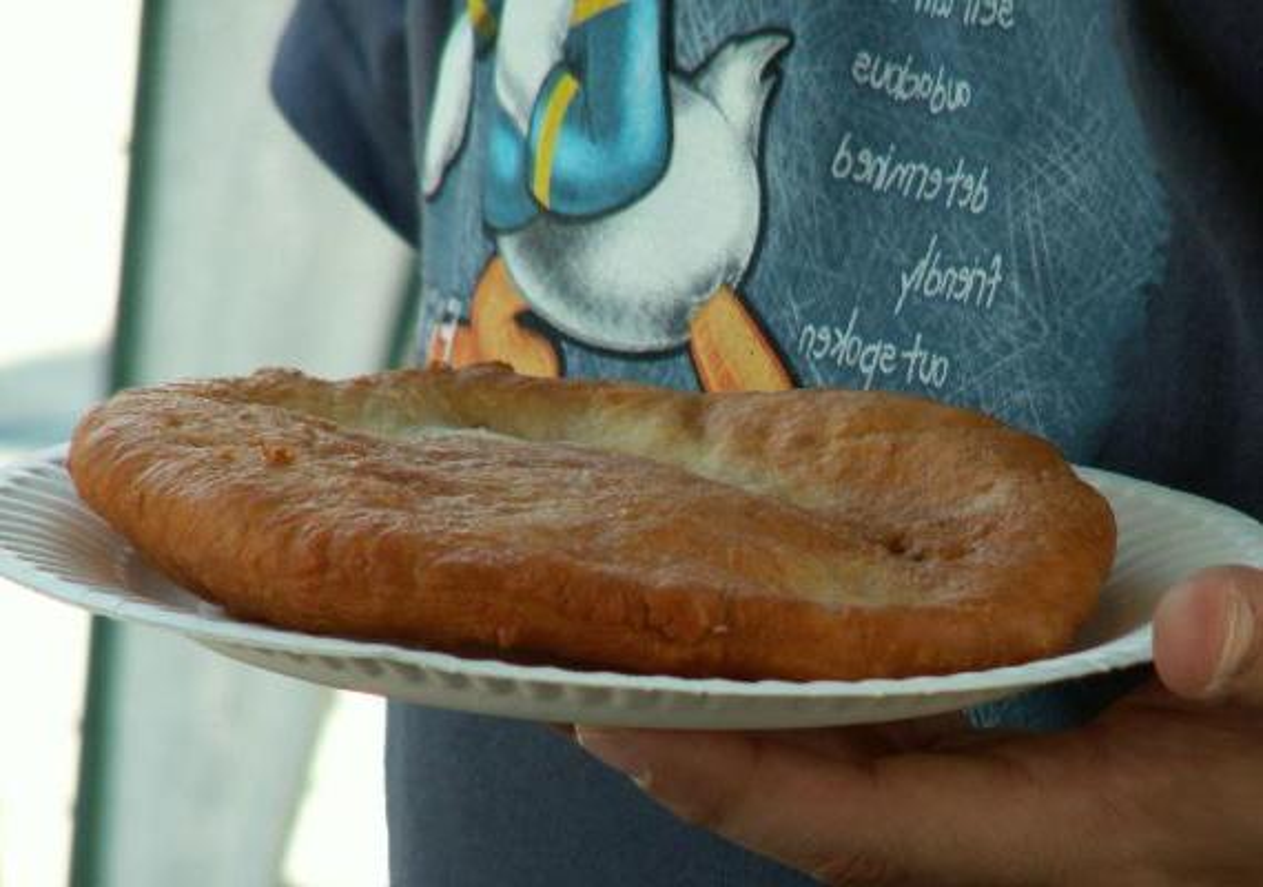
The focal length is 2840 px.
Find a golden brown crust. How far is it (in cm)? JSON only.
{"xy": [610, 517], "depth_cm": 52.1}
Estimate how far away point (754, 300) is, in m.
0.684
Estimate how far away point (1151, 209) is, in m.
0.624
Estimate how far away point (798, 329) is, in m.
0.676
